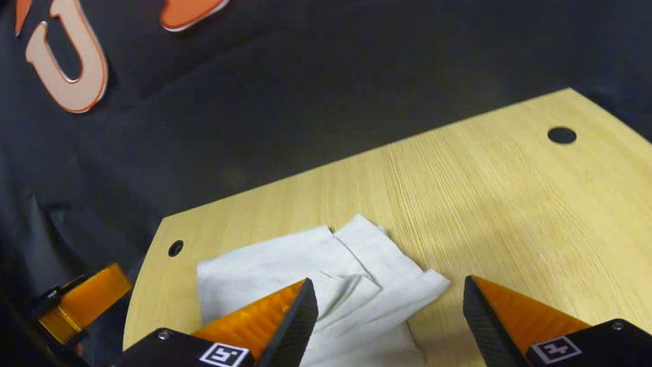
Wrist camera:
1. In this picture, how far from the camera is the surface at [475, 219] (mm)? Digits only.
346
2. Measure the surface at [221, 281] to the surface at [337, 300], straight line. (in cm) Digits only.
21.5
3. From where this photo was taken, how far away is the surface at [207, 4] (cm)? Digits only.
31.0
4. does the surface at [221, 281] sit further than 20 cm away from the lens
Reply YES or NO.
YES.
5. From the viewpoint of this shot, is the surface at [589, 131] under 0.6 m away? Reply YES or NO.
YES.
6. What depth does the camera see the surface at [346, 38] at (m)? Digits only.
0.372
